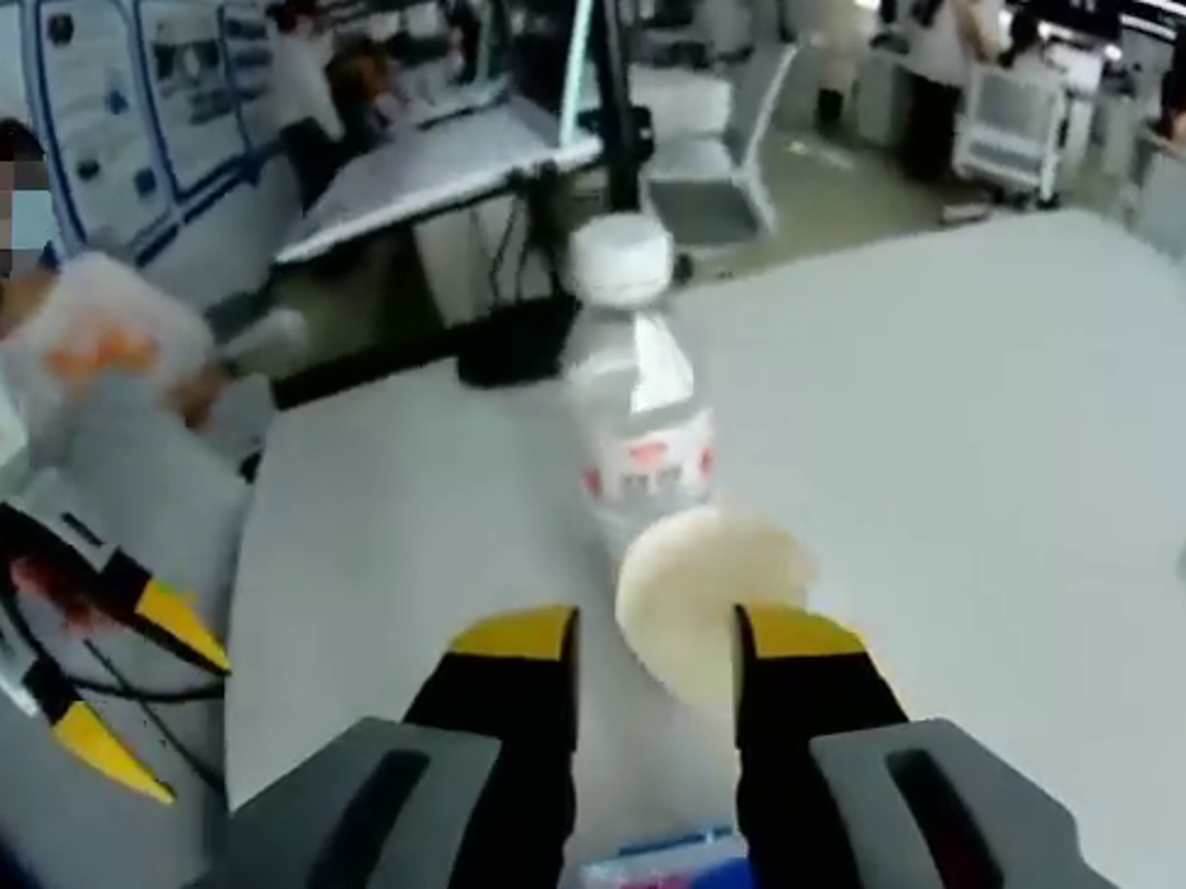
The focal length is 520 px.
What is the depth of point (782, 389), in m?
0.350
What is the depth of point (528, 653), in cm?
7.9
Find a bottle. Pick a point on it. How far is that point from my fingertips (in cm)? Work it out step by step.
Where the fingertips would meet: pixel (683, 587), depth: about 12.8 cm
Bottle: pixel (645, 418), depth: about 17.6 cm
Forward = object depth - fingertip depth = 17.6 - 12.8 = 4.8 cm
Right of the fingertips: about -0.9 cm
Down from the fingertips: about -4.1 cm
Straight-line distance = sqrt(forward^2 + right^2 + down^2) = sqrt(4.8^2 + (-0.9)^2 + (-4.1)^2) = 6.4 cm
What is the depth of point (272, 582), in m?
0.249
